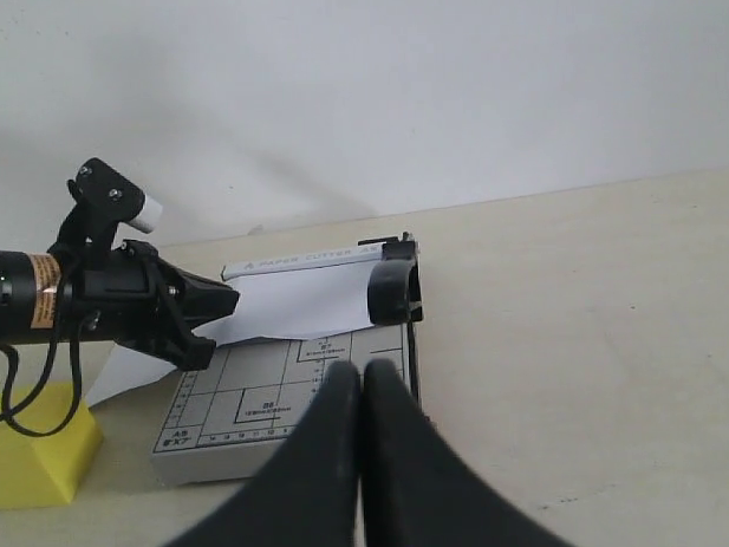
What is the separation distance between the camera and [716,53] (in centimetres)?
57.8

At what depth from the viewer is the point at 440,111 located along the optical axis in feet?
2.059

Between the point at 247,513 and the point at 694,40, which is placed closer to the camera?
the point at 247,513

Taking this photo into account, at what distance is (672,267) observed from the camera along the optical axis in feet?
1.731

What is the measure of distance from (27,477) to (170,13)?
43.9cm

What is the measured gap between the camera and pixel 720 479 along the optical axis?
0.360 meters

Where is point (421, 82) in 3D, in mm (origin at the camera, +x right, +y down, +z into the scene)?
(60, -203, 610)

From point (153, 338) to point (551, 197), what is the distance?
465mm

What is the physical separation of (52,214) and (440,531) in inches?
30.96

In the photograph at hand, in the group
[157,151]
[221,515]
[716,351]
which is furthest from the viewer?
[157,151]

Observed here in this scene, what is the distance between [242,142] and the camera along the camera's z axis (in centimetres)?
66.3

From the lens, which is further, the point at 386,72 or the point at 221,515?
the point at 386,72

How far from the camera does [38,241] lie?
76.1 cm

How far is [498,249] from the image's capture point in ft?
1.976

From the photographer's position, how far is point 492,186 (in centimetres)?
67.8

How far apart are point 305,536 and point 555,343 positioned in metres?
0.444

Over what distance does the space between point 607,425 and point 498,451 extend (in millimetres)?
76

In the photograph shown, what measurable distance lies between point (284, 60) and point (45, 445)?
0.414 metres

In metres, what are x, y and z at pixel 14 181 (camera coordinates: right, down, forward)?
(-0.425, -0.112, 0.710)

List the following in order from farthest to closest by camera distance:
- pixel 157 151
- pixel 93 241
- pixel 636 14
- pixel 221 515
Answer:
pixel 157 151
pixel 636 14
pixel 93 241
pixel 221 515

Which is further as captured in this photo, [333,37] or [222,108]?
[222,108]

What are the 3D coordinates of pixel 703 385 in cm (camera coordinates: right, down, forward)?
(23.6, 7.7, 41.7)

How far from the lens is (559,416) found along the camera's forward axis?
41.8 centimetres
